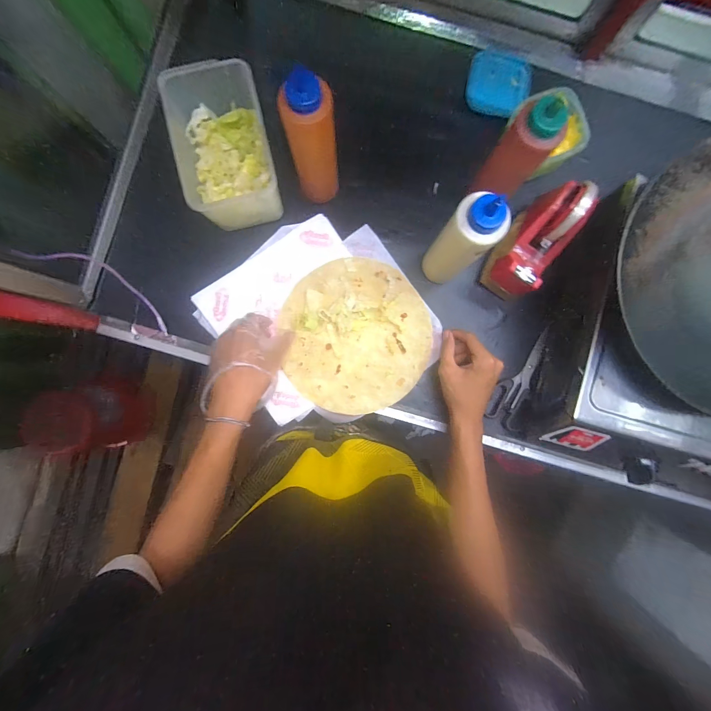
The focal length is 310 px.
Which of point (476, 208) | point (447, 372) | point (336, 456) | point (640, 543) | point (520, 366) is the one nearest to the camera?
point (476, 208)

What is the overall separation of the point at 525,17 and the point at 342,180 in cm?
42.9

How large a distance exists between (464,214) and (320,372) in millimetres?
306

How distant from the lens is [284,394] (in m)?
0.501

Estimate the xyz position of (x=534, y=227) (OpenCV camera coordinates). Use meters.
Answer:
(0.259, -0.184, 0.456)

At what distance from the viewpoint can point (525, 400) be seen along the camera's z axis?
513 mm

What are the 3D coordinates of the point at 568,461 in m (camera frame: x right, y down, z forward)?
(0.337, 0.168, 0.497)

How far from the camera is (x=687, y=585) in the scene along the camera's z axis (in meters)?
0.751

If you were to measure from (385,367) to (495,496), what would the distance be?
2.526ft

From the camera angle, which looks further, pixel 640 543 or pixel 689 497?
pixel 640 543

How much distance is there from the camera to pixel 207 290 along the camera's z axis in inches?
20.29

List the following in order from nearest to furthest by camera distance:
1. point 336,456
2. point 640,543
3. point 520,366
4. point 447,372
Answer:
point 336,456
point 447,372
point 520,366
point 640,543

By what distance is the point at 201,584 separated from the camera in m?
0.276

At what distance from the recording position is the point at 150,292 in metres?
0.577

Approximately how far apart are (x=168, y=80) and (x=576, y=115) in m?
0.596

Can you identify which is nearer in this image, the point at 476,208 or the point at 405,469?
the point at 476,208

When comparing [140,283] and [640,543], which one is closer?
[140,283]

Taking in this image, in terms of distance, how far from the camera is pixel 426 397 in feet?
1.714

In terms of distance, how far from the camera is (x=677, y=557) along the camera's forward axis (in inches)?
30.45

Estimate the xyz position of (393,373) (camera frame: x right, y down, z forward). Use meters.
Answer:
(0.062, 0.030, 0.517)

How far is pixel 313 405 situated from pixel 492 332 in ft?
1.056

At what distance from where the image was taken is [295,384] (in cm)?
51.1

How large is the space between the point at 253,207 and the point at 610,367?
1.804ft
